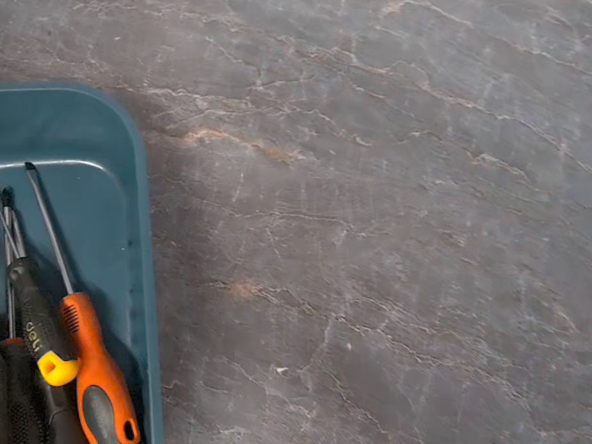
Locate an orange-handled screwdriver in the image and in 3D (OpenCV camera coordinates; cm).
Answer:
[101, 384], at (-10.8, 8.5, 21.8)

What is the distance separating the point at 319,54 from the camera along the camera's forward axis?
0.382 m

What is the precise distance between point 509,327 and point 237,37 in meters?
0.284

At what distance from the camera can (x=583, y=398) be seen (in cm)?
33.4

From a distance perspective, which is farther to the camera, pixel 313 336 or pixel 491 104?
pixel 491 104

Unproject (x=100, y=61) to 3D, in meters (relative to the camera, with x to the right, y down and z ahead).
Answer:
(-0.155, -0.120, 0.324)

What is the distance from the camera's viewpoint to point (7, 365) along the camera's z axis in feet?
0.683

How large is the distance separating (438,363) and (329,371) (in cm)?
7.3

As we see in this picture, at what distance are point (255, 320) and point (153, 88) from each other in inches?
7.26

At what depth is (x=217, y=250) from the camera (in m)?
0.295

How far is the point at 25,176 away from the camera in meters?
0.272

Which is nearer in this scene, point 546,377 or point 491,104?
point 546,377

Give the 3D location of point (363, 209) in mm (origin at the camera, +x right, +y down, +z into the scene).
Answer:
(44, -7, 341)

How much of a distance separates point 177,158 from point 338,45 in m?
0.166

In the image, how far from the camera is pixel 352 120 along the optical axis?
36.8 centimetres

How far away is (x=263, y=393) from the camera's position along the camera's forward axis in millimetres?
271

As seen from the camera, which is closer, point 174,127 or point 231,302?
point 231,302

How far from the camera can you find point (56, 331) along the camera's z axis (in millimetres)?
215
